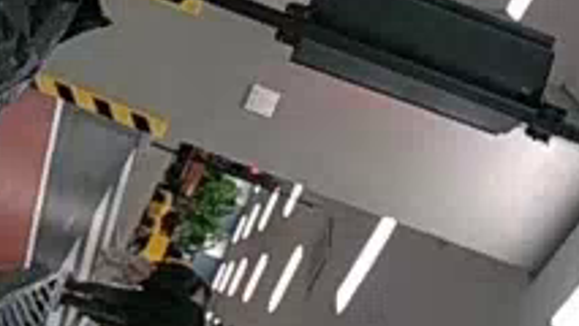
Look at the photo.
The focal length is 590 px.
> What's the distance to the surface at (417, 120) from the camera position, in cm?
247.8 centimeters.
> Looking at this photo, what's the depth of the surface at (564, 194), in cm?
260.9 centimeters.
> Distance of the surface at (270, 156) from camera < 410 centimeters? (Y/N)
Y.
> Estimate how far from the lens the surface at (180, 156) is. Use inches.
349.6 inches.
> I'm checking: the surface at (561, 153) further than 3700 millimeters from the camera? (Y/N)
N.
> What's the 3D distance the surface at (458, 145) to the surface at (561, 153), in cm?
43.0 centimeters.
